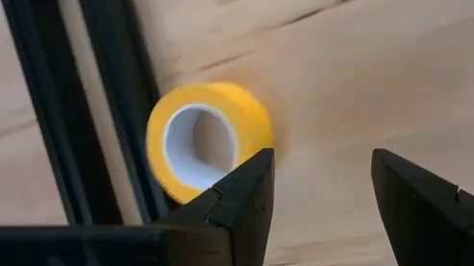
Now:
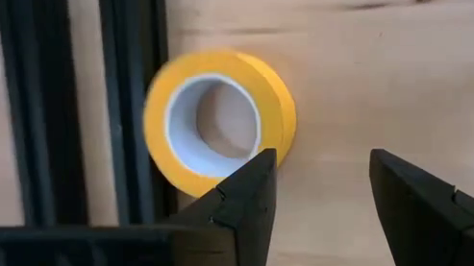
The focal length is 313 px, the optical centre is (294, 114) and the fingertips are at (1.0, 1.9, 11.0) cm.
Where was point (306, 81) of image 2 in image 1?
[274, 91]
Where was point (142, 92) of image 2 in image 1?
[143, 130]
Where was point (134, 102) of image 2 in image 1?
[139, 140]
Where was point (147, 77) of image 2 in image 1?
[144, 117]
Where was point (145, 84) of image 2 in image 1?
[144, 123]
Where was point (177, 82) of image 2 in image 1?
[166, 116]
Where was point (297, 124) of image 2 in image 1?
[274, 130]
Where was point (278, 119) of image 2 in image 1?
[251, 129]
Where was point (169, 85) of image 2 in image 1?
[161, 120]
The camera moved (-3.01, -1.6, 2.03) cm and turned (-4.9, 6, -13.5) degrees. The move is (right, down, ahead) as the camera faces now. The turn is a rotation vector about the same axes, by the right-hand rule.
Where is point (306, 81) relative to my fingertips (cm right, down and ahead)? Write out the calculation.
Match in image 1: (274, 91)
Lens distortion: small
With the camera's turn undone = (274, 91) rotated by (4.9, -6, 13.5) degrees = (250, 56)
Shift in x = 250 - 306 = -56 px
Pixels from centre = 250 - 294 = -44 px
Depth = (focal length × move right - pixels from centre × move ahead) / shift = (313 × (-3.01) - (-44) × 2.03) / (-56) = (-942.13 - (-89.32)) / (-56) = -852.81 / (-56) = 15.2 cm
Right of the camera = (x - centre x) × depth / focal length = (306 - 294) × 15.2 / 313 = 0.6 cm
Down from the camera = (y - centre y) × depth / focal length = (81 - 114) × 15.2 / 313 = -1.6 cm
From the fingertips = (right, down, depth) - fingertips = (0.6, -1.6, 15.2) - (1.0, 1.9, 11.0) = (-0.4, -3.5, 4.2) cm
Would closing now pinch that exact spot? no
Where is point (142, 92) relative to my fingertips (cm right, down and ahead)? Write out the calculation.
Match in image 1: (143, 130)
Lens distortion: small
With the camera's turn undone = (143, 130) rotated by (4.9, -6, 13.5) degrees = (103, 62)
Shift in x = 103 - 142 = -39 px
Pixels from centre = 103 - 294 = -191 px
Depth = (focal length × move right - pixels from centre × move ahead) / shift = (313 × (-3.01) - (-191) × 2.03) / (-39) = (-942.13 - (-387.73)) / (-39) = -554.4 / (-39) = 14.2 cm
Right of the camera = (x - centre x) × depth / focal length = (142 - 294) × 14.2 / 313 = -6.9 cm
Down from the camera = (y - centre y) × depth / focal length = (92 - 114) × 14.2 / 313 = -1.0 cm
From the fingertips = (right, down, depth) - fingertips = (-6.9, -1.0, 14.2) - (1.0, 1.9, 11.0) = (-7.9, -2.9, 3.2) cm
Would closing now pinch that exact spot? no
